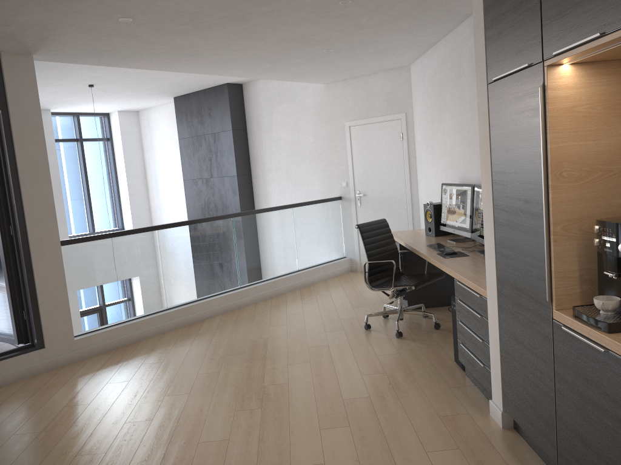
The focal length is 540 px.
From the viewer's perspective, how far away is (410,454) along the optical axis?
2.84m

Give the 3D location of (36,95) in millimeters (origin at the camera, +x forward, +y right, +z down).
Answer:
(4570, -2332, -1167)

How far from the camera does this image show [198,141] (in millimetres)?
9260

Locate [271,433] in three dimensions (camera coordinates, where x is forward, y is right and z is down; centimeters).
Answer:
(321, -23, 120)

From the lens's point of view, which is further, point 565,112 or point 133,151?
point 133,151

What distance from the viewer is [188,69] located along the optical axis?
18.8 ft

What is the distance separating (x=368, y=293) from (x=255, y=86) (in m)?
4.07

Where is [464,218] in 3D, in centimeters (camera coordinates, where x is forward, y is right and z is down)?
(477, 136, -13)

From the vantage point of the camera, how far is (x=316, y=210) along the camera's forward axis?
7384 millimetres

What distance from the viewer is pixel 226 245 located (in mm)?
6228

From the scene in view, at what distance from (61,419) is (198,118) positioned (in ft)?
21.0

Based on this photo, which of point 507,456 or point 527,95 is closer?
point 527,95

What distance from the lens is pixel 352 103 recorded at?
290 inches

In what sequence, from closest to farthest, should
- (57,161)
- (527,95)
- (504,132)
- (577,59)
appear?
(577,59), (527,95), (504,132), (57,161)

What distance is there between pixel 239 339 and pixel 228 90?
484 centimetres

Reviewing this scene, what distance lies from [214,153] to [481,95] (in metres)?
6.66

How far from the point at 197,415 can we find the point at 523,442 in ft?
6.55

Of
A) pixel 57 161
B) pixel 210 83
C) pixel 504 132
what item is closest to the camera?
pixel 504 132

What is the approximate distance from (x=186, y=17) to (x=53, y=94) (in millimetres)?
5325

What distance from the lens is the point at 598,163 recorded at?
2244mm

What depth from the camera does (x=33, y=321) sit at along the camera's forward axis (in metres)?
4.62

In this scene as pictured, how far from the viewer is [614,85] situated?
221cm

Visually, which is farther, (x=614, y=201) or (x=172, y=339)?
(x=172, y=339)
